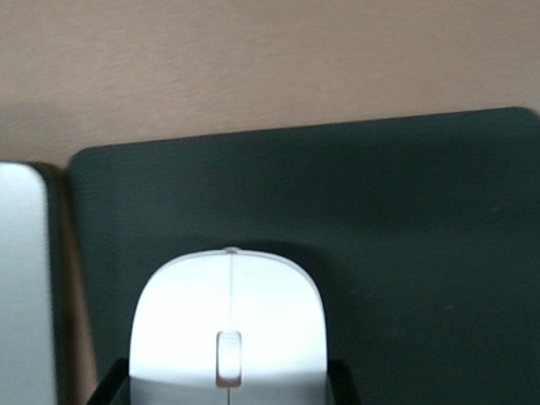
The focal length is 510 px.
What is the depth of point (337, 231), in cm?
17.2
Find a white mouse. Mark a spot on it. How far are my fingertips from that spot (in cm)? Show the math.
Where the fingertips would meet: pixel (230, 403), depth ~ 16.4 cm
White mouse: pixel (229, 336), depth ~ 14.4 cm
Ahead = object depth - fingertip depth = 14.4 - 16.4 = -2.0 cm
Right of the fingertips ~ 0.1 cm
Down from the fingertips ~ -2.7 cm
Total distance = sqrt(ahead**2 + right**2 + down**2) = sqrt((-2.0)**2 + 0.1**2 + (-2.7)**2) = 3.4 cm
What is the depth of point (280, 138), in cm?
16.9
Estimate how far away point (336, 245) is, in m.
0.173
